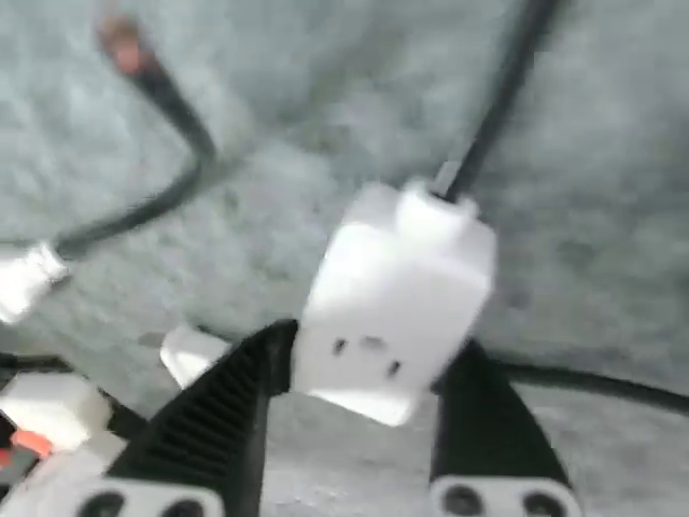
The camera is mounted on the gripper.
Q1. What's the as-the-crow-flies distance from the spot at [315, 59] to the spot at [325, 158]? In mm, please.
A1. Straight line: 19mm.

Q2. How far back from the lens is the spot at [298, 262]? In mm, please.
A2. I'd estimate 118mm.

Q3. The spot at [86, 97] vs the spot at [493, 137]: is the first one farther from the camera? True or false?
A3. True

Q4. What is the distance between the camera and the spot at [90, 26]? In mm, please.
A4. Looks like 92mm.

Q5. What's the depth of the spot at [136, 116] in this frame? In mm, please.
A5. About 104mm.

Q6. Give me the range from the camera to the spot at [325, 158]. In mm, please.
A6. It's roughly 94mm from the lens.

